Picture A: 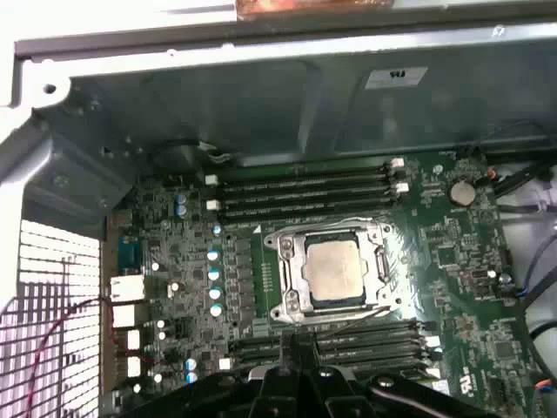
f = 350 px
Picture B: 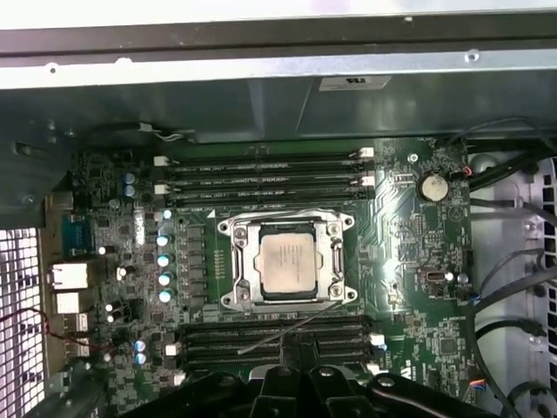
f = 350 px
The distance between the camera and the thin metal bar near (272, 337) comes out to 261 millimeters.
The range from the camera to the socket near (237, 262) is 259 millimeters.
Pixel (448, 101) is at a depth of 180 millimeters.
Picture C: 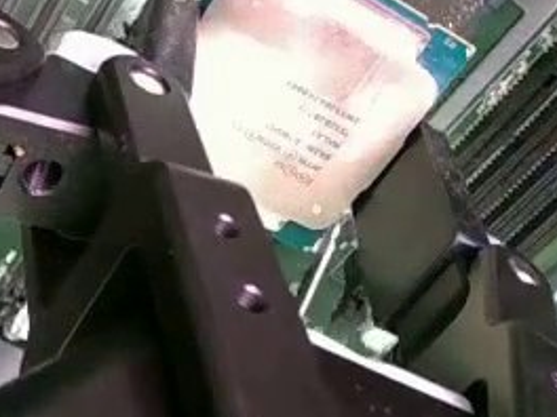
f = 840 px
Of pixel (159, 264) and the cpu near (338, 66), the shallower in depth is pixel (159, 264).
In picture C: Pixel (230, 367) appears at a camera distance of 72 millimeters.
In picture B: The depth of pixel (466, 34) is 113 millimeters.
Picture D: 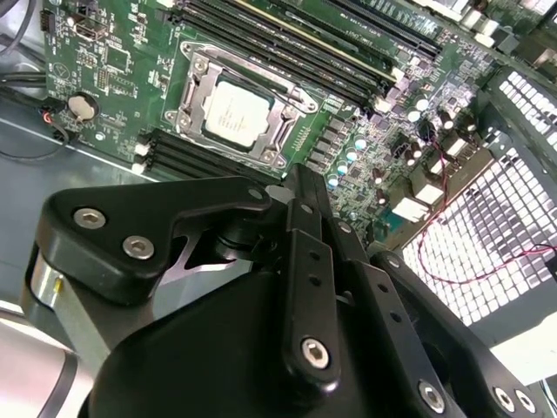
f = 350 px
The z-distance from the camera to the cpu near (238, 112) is 252 millimeters.
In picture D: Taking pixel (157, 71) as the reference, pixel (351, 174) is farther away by 38 millimeters.
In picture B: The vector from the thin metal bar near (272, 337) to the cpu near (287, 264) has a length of 58 millimeters.
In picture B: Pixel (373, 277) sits 266 millimeters from the camera.
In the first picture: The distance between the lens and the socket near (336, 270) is 269 millimeters.
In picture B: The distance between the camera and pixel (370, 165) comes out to 247 millimeters.
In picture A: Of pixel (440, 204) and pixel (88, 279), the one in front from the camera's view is pixel (88, 279).
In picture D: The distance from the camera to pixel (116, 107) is 270 millimeters.
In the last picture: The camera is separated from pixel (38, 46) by 262 millimeters.
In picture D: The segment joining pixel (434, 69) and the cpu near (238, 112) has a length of 137 millimeters.
